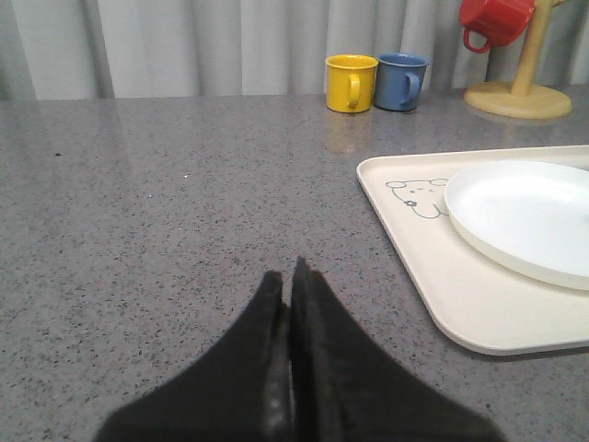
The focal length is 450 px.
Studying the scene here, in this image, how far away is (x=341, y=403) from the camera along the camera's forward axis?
2.51 inches

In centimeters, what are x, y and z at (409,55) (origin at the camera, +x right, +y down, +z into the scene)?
(17.3, -22.0, 69.0)

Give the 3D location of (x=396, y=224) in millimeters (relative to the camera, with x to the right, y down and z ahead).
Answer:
(91, 21, 409)

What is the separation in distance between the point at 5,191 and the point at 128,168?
0.394ft

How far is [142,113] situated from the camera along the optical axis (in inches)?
26.26

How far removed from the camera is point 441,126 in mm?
629

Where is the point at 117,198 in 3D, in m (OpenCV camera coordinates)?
(-0.177, -0.002, 0.450)

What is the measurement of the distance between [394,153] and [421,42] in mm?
283

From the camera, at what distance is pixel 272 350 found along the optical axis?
0.271ft

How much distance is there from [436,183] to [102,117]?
18.62 inches

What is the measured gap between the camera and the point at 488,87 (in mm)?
736

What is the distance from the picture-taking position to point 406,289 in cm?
33.4

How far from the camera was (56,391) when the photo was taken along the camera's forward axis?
0.26m

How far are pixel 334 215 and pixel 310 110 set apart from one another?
300mm

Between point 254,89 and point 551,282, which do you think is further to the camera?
point 254,89

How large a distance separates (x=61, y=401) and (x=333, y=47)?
618 mm

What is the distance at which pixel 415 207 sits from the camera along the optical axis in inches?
17.09

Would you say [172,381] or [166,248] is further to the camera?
[166,248]

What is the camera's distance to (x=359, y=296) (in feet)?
1.07

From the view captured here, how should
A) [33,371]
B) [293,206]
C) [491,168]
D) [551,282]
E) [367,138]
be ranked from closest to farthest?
[33,371] → [551,282] → [293,206] → [491,168] → [367,138]

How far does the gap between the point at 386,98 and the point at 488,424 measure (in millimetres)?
650

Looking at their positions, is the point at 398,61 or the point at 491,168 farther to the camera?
the point at 398,61

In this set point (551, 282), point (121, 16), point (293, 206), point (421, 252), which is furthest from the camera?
point (121, 16)
